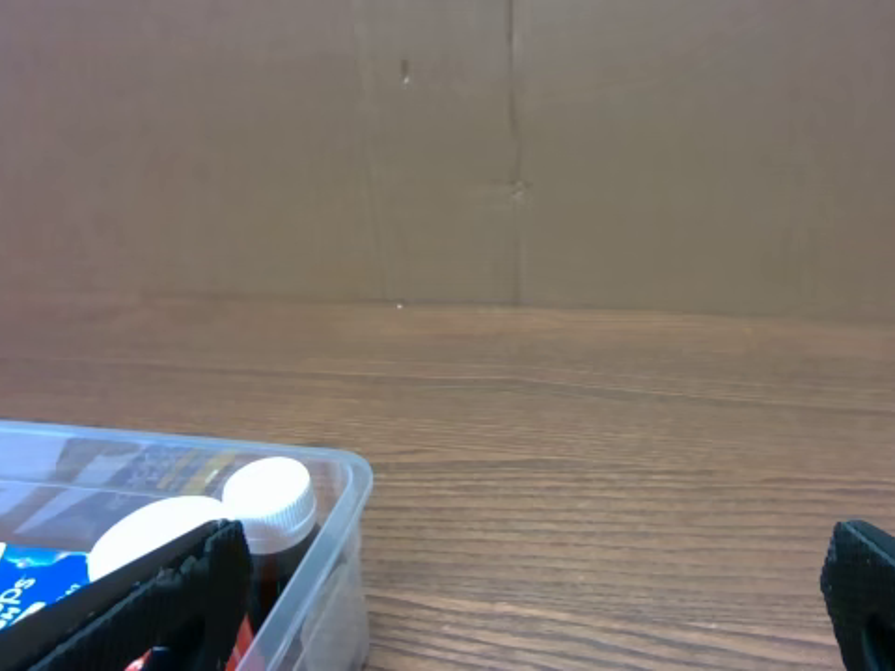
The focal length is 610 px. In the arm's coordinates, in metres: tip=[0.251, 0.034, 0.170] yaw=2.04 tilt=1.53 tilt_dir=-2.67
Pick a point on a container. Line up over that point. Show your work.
Container: pixel (41, 483)
Spot straight below the gripper: below the image
Offset right in the image ≈ -0.242 m
Offset up in the image ≈ 0.158 m
Image right, in the arm's axes = (cos(yaw), sin(yaw)) = (cos(2.04), sin(2.04)) = (-0.452, 0.892)
Image up, in the arm's axes = (-sin(yaw), cos(yaw)) = (-0.892, -0.452)
Move = offset right × image right + offset up × image up = -0.242 × (-0.452, 0.892) + 0.158 × (-0.892, -0.452) = (-0.032, -0.287) m
Target = tip + move = (0.251, 0.034) + (-0.032, -0.287) = (0.219, -0.253) m
Length of the move = √((-0.032)² + (-0.287)²) = 0.289 m
Already lined up (within 0.02 m)? 0.289 ≥ 0.02, so no
